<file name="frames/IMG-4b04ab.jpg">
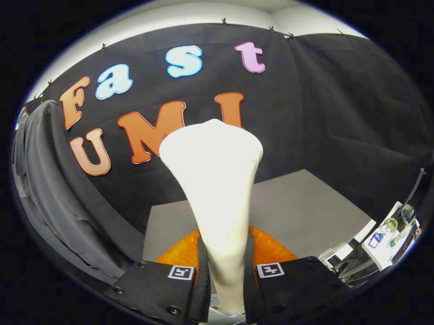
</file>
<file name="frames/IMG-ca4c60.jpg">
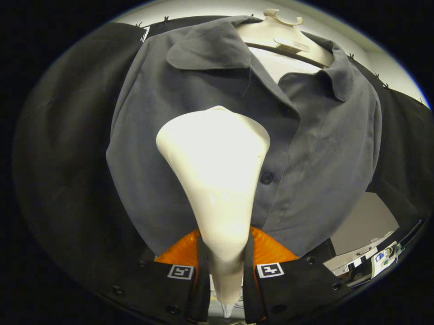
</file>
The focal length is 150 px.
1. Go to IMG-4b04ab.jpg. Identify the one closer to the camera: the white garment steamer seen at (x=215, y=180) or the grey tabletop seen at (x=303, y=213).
The white garment steamer is closer.
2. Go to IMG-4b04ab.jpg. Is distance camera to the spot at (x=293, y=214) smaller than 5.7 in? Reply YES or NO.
NO
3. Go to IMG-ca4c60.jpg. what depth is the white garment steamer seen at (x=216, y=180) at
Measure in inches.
It's 4.3 in away.
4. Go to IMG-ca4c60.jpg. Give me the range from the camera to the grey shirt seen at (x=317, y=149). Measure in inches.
6.2 in or so.
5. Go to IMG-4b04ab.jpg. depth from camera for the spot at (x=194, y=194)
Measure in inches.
The depth is 4.4 in.
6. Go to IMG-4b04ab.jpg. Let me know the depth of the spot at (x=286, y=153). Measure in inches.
About 42.1 in.
